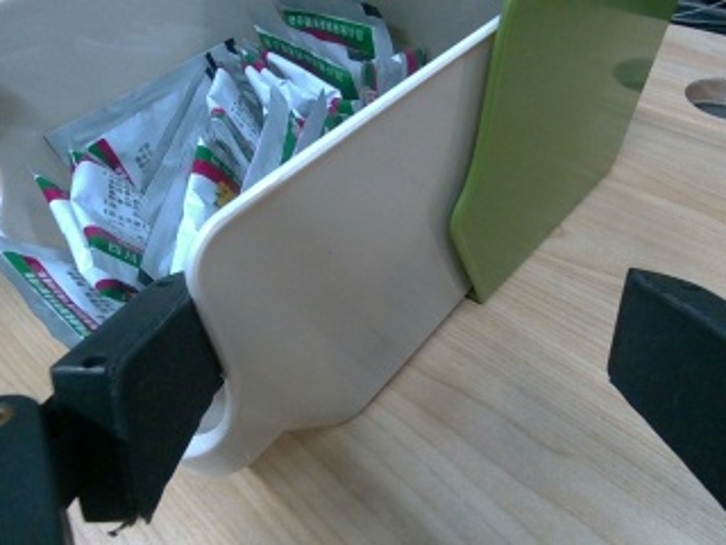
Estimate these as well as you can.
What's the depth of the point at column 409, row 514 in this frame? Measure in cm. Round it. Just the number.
15
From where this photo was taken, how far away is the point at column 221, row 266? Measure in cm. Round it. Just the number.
7
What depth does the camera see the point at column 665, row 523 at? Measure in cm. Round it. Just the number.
15
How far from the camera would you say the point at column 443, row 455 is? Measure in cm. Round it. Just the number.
16
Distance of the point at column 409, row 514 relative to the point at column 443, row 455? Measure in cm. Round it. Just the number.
2
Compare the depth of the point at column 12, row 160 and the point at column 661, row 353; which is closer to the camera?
point at column 661, row 353
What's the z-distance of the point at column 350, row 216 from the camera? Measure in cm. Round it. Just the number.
9
